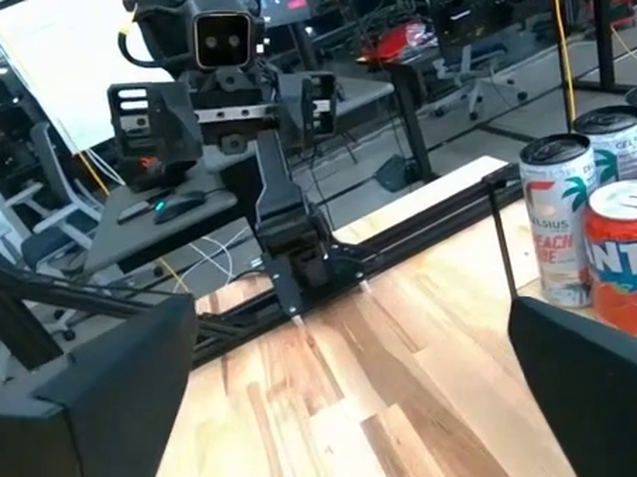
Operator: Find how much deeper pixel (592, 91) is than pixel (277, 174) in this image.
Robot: The camera's distance to pixel (592, 91) is greater than its distance to pixel (277, 174) by 2.33 metres.
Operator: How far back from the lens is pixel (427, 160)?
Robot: In camera coordinates, pixel (427, 160) has a depth of 2.84 metres.
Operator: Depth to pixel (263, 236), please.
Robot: The camera is separated from pixel (263, 236) by 0.60 metres.
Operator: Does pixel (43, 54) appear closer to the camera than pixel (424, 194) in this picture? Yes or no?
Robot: No.
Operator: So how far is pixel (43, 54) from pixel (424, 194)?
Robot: The Euclidean distance from pixel (43, 54) to pixel (424, 194) measures 2.95 metres.
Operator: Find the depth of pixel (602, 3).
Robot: The camera depth at pixel (602, 3) is 2.67 metres.
